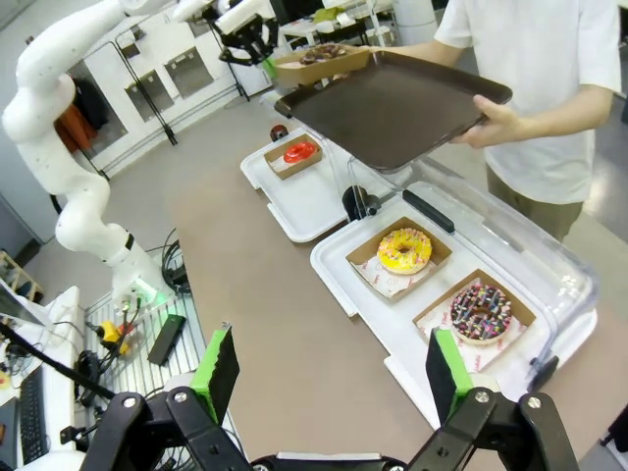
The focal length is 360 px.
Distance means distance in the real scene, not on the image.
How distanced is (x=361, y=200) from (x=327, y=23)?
9.051 ft

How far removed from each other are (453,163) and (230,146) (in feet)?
6.69

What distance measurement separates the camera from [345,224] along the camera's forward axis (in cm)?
74.1

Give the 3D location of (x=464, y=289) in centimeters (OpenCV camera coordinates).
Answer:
(22.9, 7.1, 50.8)

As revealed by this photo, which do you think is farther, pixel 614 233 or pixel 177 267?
pixel 614 233

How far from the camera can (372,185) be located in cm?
77.3

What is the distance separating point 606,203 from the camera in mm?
1473

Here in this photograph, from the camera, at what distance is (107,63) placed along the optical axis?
10.461 feet

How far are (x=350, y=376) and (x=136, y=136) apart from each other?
4289mm

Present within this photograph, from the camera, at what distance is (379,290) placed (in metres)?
0.58

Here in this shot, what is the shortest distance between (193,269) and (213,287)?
0.10 meters

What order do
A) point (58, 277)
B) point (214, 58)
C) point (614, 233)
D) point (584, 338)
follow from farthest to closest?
1. point (214, 58)
2. point (58, 277)
3. point (614, 233)
4. point (584, 338)

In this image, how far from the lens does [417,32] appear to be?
2835mm

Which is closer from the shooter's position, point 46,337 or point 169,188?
point 46,337

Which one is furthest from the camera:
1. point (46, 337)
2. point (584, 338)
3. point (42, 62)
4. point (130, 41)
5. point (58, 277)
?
point (130, 41)

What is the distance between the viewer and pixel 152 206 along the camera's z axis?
116.41 inches

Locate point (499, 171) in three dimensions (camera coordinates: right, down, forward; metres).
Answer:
(0.438, -0.171, 0.753)

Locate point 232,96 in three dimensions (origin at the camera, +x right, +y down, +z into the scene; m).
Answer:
(-1.043, -1.858, 4.166)

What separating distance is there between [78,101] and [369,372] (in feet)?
14.21

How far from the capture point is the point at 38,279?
304.1 cm

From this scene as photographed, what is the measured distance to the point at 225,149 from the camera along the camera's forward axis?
3.17 meters

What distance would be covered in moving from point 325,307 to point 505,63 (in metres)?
0.56

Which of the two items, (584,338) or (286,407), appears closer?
(584,338)
